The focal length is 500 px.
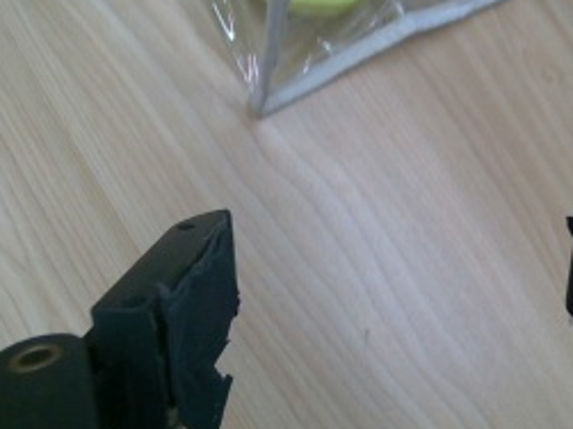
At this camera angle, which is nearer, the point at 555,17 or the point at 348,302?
the point at 348,302

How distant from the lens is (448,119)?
0.272m

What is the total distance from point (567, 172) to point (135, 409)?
0.955 ft

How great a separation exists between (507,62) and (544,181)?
0.078 metres

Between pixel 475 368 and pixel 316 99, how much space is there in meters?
0.162

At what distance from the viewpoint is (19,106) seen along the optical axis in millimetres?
228

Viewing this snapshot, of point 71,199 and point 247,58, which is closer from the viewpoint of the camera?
point 71,199

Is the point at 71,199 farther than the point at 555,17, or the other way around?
the point at 555,17

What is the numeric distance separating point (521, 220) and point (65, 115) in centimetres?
23.7

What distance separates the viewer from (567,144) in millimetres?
288

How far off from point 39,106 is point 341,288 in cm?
15.5

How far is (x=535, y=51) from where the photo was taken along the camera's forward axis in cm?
29.7

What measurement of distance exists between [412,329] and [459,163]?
9.7cm

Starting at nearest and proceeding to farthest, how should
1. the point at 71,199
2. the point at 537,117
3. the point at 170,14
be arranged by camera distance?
the point at 71,199, the point at 170,14, the point at 537,117

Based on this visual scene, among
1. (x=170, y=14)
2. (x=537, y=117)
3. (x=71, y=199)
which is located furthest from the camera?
(x=537, y=117)

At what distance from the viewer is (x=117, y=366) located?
70 mm

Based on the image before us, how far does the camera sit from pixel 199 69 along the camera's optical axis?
24.7 cm

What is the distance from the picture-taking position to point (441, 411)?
23.7cm

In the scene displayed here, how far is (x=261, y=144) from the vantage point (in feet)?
0.809

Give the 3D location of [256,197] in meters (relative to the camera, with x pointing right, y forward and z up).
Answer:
(-0.013, 0.240, 0.008)

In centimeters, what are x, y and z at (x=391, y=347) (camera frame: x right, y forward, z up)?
(5.1, 23.8, -6.5)

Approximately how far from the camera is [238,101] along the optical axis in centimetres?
24.8

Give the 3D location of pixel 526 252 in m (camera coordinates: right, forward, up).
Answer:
(0.136, 0.266, -0.022)
